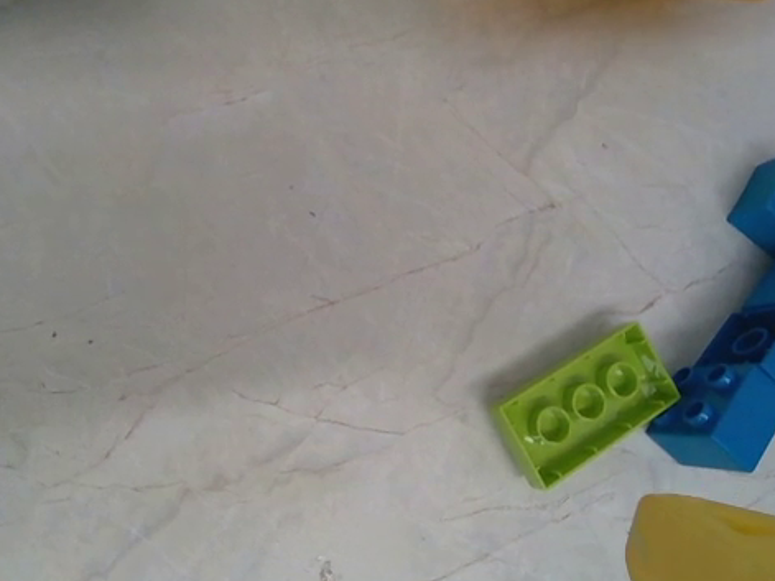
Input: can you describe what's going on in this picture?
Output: a lime green toy brick lies upside down on a pale, marble-look surface, with some blue bricks beside it at the right edge. a yellow shape pokes into the bottom right corner, and there's a blurry orange patch along the top. most of the left side is just bare surface with thin brownish veins.
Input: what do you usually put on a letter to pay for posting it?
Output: a postage stamp
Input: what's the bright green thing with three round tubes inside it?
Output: an upside-down toy building brick
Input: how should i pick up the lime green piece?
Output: grip it across its two long sides and lift it straight up, taking care not to bump the blue pieces next to it.
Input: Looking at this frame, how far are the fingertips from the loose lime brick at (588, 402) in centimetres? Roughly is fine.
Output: Approximately 17 cm
